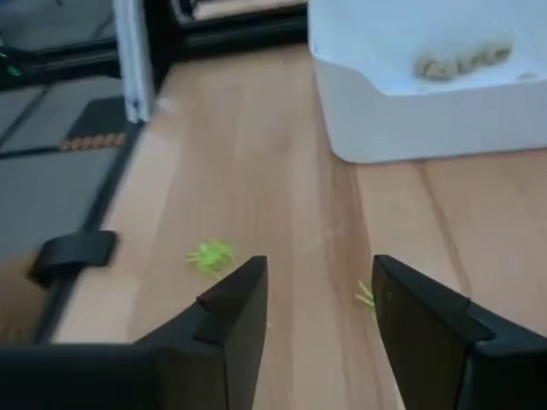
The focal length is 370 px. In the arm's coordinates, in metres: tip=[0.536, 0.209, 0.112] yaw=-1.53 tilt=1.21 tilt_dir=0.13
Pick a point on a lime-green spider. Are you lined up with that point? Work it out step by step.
Lime-green spider: at (209, 260)
Spot straight below the gripper: (348, 393)
Offset right in the image ≈ -0.074 m
Offset up in the image ≈ 0.081 m
Image right, in the arm's axes = (cos(yaw), sin(yaw)) = (cos(-1.53), sin(-1.53)) = (0.041, -0.999)
Image up, in the arm's axes = (-sin(yaw), cos(yaw)) = (0.999, 0.041)
Move = offset right · image right + offset up · image up = -0.074 · (0.041, -0.999) + 0.081 · (0.999, 0.041) = (0.078, 0.077) m
New position = tip + move = (0.536, 0.209) + (0.078, 0.077) = (0.614, 0.286) m
Length of the move = √(0.078² + 0.077²) = 0.110 m
Lined up (within 0.02 m)? 0.110 ≥ 0.02, so no
